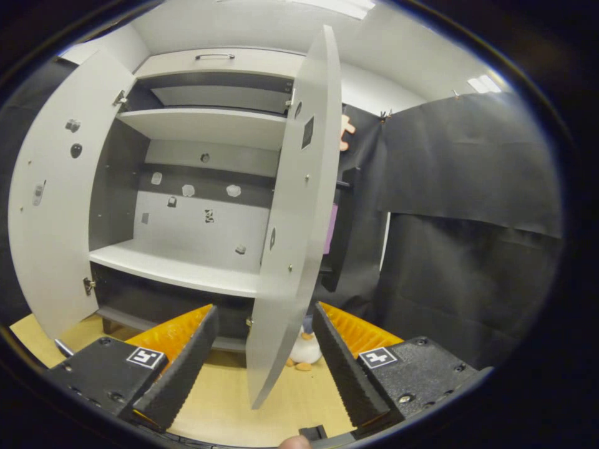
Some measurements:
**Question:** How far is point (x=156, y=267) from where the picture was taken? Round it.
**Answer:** 16 inches

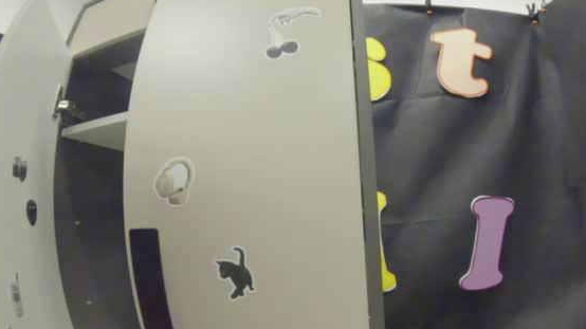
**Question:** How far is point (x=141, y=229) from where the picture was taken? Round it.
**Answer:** 14 inches

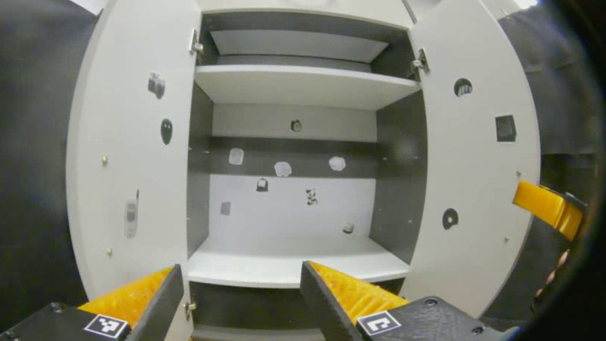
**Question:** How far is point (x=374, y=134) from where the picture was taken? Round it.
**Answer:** 27 inches

